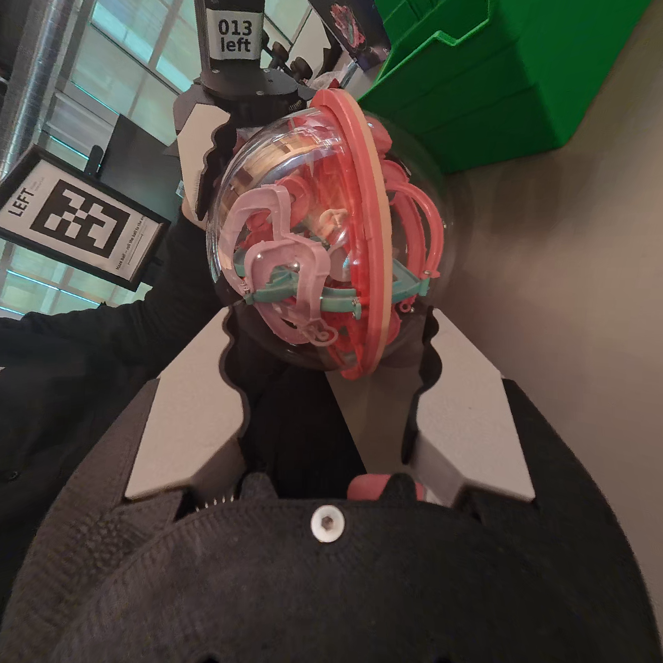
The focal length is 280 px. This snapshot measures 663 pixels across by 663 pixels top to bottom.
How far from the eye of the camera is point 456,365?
9.2cm

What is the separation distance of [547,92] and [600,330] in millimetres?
133

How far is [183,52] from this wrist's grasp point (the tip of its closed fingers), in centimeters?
572.4

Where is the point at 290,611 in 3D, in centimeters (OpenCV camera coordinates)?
(-0.6, 4.0, 4.0)

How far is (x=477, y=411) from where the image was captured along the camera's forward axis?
0.076 metres

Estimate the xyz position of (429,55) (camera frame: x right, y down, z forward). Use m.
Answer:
(0.055, -0.154, 0.155)

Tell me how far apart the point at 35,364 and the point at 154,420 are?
1.260 feet

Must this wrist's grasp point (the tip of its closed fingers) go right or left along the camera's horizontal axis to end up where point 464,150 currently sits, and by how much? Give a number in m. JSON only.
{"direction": "right", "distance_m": 0.103}

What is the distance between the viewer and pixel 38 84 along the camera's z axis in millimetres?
3090

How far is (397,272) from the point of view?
12.2 cm

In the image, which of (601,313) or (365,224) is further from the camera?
(601,313)

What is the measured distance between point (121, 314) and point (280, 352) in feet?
1.305

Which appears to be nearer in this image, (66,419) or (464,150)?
(464,150)

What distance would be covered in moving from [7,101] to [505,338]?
17.399 feet

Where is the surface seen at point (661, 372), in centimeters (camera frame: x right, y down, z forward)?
(12.7, 1.6, 10.7)

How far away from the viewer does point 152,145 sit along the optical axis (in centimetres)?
309.7

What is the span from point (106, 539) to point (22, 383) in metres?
0.376

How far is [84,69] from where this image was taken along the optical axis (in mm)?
3585

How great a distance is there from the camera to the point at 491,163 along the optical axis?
219mm

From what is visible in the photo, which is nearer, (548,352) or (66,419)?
(548,352)

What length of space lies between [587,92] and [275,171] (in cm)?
19.9

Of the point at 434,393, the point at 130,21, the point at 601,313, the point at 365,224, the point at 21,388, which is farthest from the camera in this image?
the point at 130,21

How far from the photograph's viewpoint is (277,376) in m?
0.367

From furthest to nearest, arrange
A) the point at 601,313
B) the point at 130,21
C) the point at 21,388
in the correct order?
the point at 130,21, the point at 21,388, the point at 601,313

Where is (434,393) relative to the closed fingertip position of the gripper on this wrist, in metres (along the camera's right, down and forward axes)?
(0.030, 0.033, -0.071)

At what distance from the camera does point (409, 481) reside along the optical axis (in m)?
0.059

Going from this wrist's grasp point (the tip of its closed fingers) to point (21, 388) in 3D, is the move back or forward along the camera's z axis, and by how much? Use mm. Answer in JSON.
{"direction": "forward", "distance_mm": 137}
